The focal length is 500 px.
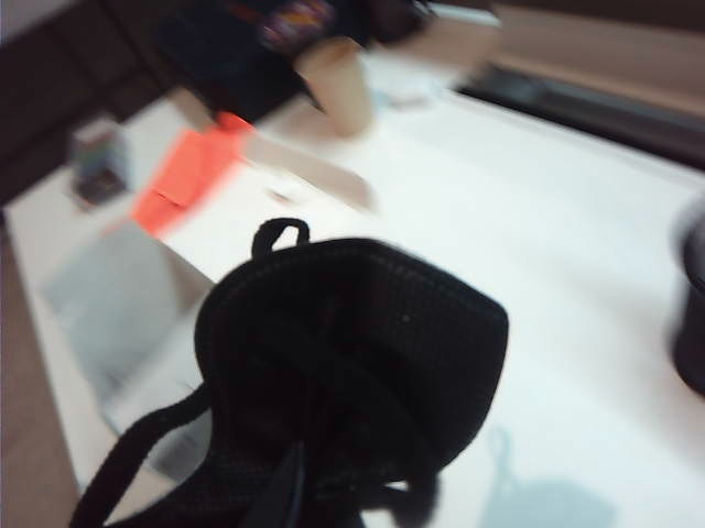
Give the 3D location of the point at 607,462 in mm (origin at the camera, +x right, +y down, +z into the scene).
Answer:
(151, 122, 306)

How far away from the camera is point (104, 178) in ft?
2.33

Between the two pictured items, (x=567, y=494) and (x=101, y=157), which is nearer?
(x=567, y=494)

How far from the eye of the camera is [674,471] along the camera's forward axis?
0.953 ft

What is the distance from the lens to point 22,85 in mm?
2108

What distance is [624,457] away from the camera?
30.4 cm

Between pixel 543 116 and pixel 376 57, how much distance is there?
0.31m

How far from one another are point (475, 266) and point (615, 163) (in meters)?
0.16

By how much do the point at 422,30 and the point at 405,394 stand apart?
2.458ft

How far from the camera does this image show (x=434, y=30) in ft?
2.42

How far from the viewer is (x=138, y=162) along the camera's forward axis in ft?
2.58

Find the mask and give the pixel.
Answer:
[353, 363]

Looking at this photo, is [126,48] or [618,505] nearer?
[618,505]

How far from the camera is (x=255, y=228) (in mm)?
299

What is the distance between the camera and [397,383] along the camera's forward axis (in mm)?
92

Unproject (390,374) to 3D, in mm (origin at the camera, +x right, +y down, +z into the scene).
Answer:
(6, 21, 92)

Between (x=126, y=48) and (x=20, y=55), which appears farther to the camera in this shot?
(x=126, y=48)

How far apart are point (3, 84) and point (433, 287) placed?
2.59 metres
